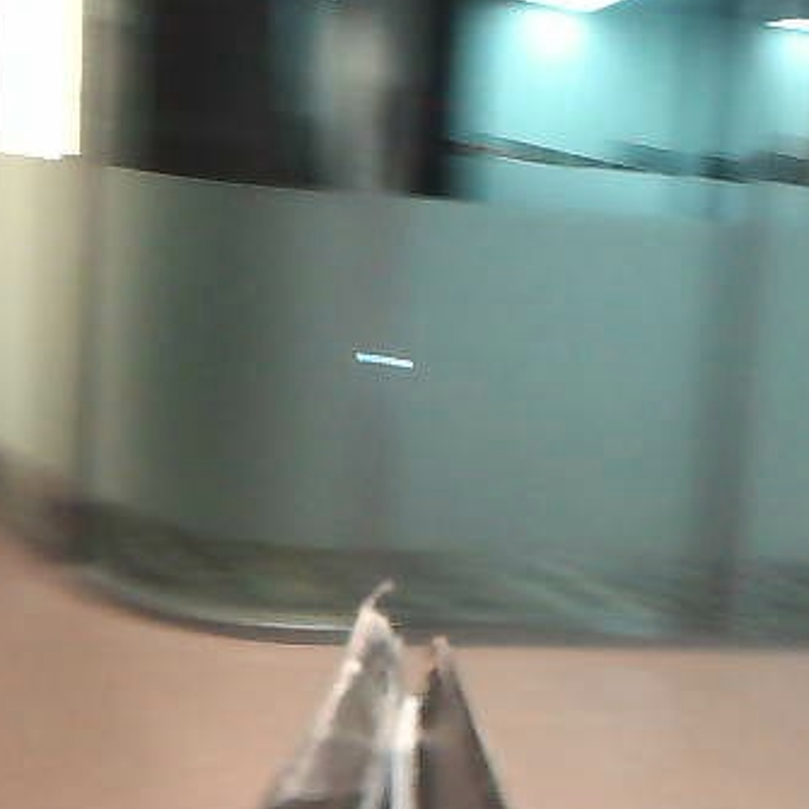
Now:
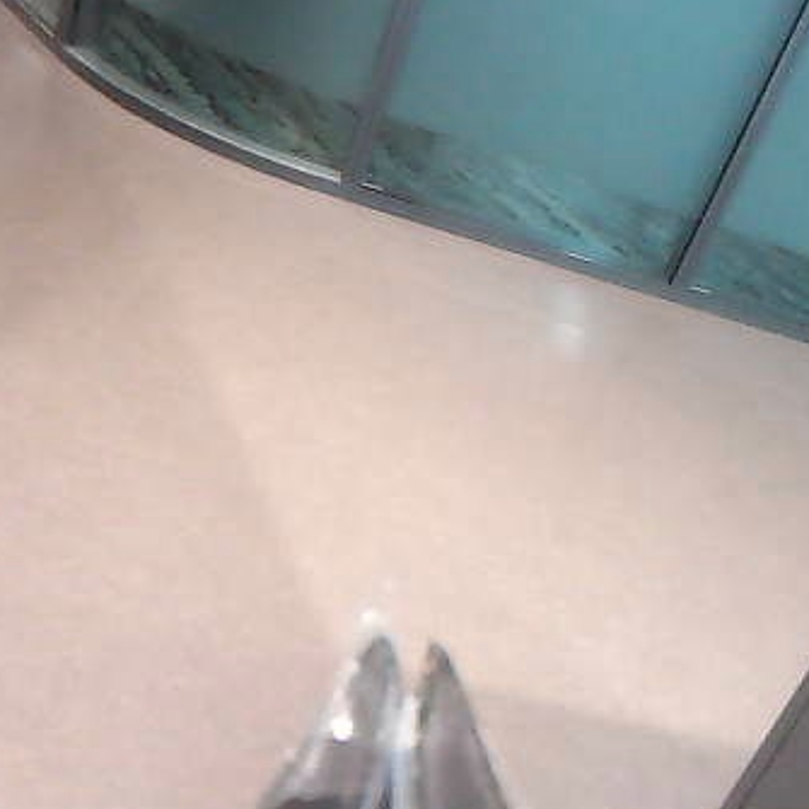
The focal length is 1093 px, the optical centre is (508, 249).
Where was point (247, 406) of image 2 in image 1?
out of view
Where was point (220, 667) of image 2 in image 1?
out of view
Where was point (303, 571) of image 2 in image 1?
out of view
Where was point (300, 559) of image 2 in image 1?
out of view
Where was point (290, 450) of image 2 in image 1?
out of view
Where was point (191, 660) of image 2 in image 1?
out of view
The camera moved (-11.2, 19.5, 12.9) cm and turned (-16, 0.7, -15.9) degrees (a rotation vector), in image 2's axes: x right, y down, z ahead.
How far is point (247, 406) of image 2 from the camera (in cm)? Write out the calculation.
Same point in image 1: out of view, so can't triangulate
Depth ≈ 186.5 cm
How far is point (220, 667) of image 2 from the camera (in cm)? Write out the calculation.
Same point in image 1: out of view, so can't triangulate
Depth ≈ 137.0 cm
